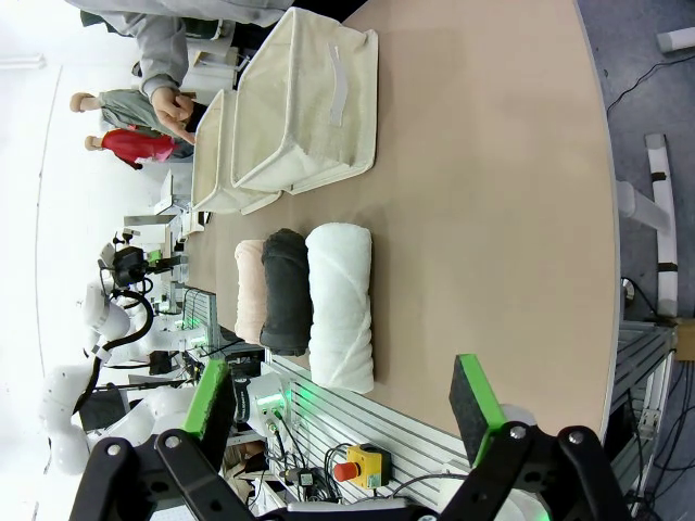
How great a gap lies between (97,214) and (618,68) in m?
5.18

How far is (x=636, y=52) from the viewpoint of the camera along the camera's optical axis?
33.06 inches

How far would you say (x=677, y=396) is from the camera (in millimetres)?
765

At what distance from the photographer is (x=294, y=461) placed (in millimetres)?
1059

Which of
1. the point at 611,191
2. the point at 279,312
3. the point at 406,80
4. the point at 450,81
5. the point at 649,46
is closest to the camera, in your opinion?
the point at 611,191

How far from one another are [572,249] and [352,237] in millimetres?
270

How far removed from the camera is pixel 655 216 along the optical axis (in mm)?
753

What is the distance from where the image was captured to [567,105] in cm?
27.9

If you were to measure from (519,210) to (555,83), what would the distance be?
0.12 metres

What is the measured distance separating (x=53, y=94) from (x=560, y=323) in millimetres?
5735

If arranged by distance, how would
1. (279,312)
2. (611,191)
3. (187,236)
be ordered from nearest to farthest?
(611,191)
(279,312)
(187,236)

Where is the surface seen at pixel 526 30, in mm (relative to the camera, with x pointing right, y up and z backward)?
(170, 229, -304)

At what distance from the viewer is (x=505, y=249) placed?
34.4cm

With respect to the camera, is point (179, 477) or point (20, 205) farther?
point (20, 205)

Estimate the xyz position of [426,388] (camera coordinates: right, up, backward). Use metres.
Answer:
(0.088, -0.137, -0.429)

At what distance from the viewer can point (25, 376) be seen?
3392 mm

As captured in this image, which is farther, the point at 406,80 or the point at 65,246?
the point at 65,246

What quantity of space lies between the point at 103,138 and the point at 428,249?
13.188 feet

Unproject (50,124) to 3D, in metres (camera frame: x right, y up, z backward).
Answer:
(-3.783, 1.820, -3.708)

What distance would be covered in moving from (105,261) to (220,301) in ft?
1.35

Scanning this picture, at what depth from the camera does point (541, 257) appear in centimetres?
31.1

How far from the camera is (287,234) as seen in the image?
25.56 inches

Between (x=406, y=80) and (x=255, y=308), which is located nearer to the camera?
(x=406, y=80)
